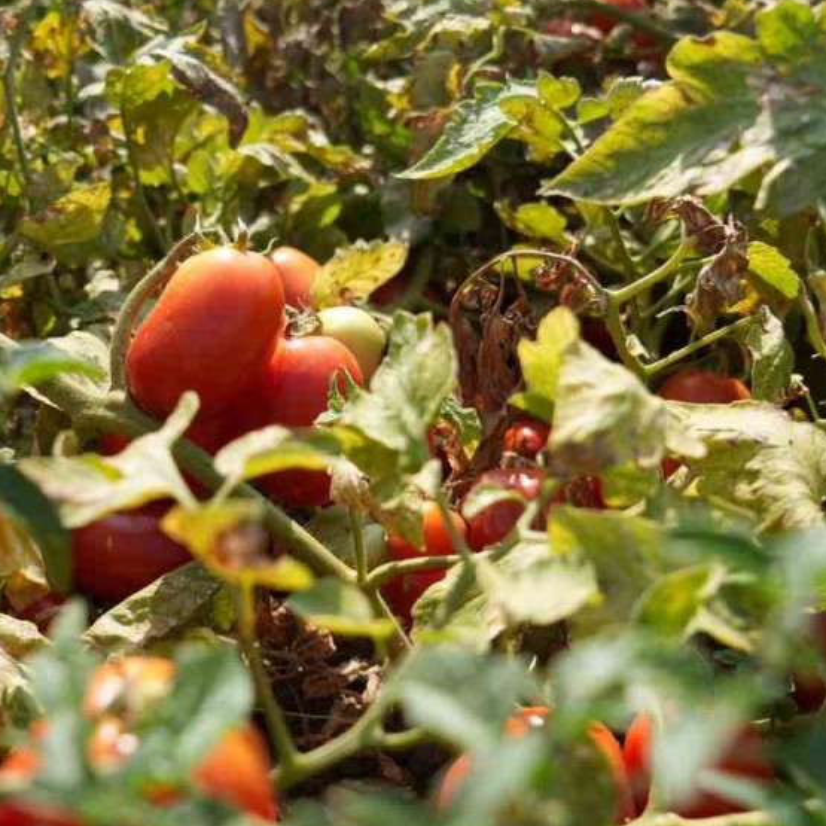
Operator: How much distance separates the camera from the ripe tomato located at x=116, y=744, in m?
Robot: It's 0.575 meters away.
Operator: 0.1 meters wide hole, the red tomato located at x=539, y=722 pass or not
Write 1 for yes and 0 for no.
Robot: 1
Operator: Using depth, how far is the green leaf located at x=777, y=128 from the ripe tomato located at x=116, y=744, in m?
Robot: About 0.265 meters.
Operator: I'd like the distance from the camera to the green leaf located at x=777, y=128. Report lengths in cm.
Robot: The depth is 69.1 centimeters.
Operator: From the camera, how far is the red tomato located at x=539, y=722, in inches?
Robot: About 26.8 inches from the camera.
